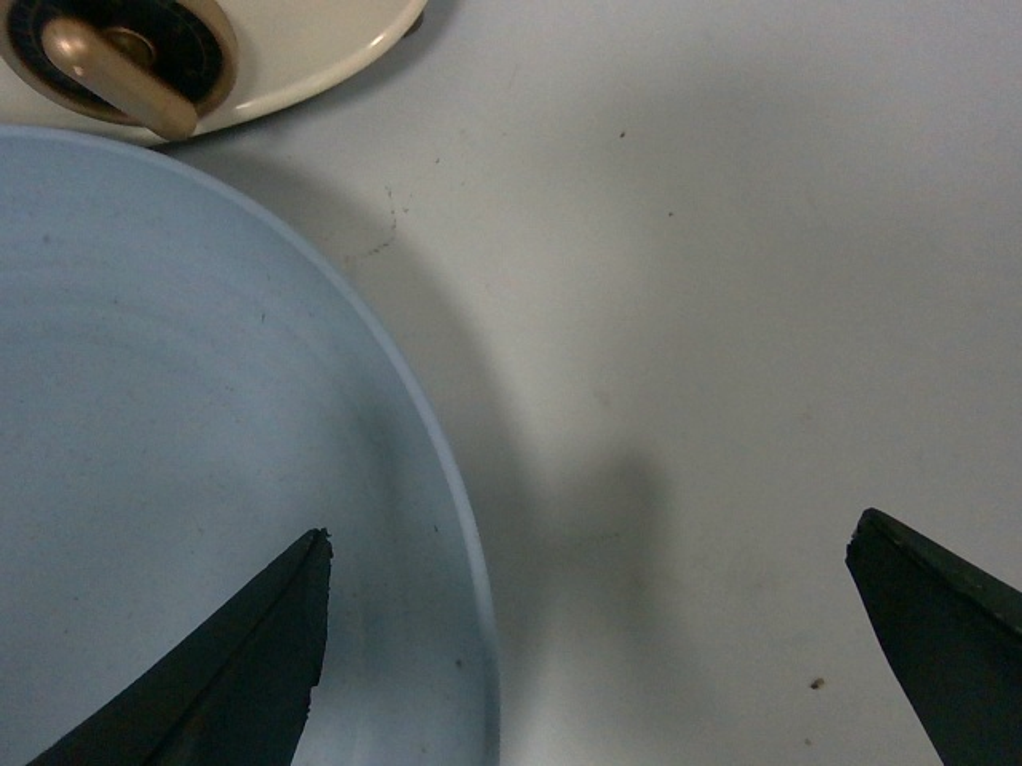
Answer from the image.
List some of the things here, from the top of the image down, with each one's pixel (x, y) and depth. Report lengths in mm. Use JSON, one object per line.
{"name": "cream pot lid", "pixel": [138, 71], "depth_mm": 111}
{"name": "light blue plate", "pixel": [189, 388], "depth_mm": 137}

